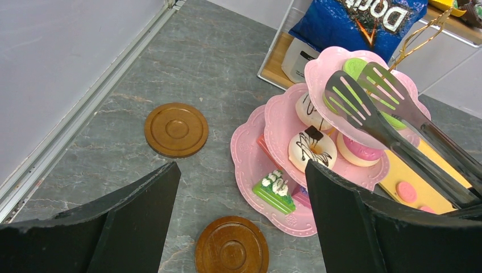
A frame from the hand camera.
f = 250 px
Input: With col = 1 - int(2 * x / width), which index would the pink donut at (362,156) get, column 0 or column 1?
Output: column 0
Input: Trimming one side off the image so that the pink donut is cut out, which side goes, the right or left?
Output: right
